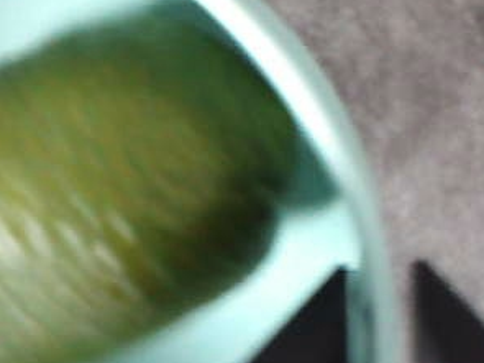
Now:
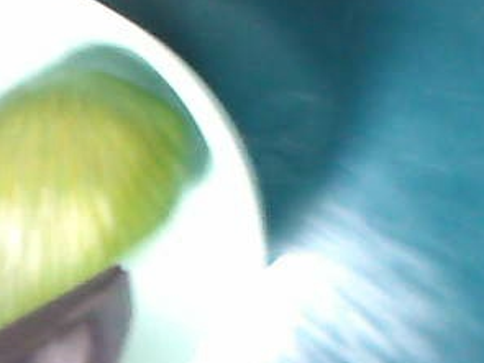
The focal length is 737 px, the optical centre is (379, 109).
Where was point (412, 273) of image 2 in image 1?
out of view
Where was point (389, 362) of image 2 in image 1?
out of view
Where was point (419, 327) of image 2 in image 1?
out of view
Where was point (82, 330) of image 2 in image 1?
on the gripper
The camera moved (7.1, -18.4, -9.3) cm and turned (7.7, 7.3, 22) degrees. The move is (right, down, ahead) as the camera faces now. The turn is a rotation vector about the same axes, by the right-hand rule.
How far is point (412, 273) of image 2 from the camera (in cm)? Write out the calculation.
Match in image 1: out of view, so can't triangulate
Estimated depth ≈ 20.3 cm
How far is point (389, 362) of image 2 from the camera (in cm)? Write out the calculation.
Match in image 1: out of view, so can't triangulate
Estimated depth ≈ 20.8 cm
